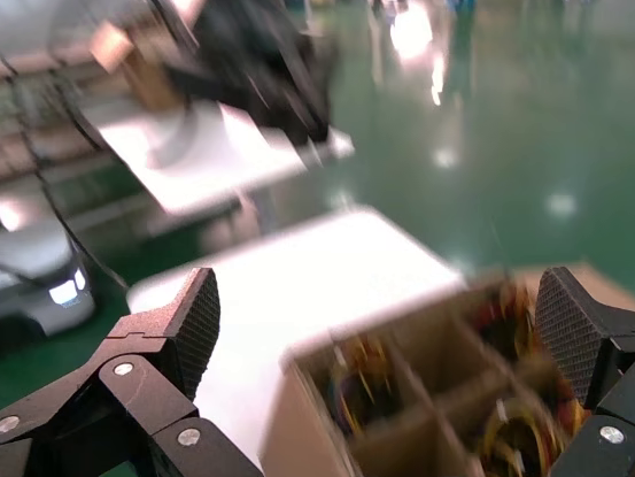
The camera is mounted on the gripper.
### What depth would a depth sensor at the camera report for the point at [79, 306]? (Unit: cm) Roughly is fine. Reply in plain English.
The depth is 193 cm.

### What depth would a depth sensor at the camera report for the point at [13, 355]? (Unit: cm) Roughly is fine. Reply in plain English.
The depth is 182 cm.

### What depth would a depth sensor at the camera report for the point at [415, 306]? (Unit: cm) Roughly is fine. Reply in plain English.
The depth is 50 cm.

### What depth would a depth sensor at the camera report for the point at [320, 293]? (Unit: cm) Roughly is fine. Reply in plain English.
The depth is 94 cm.

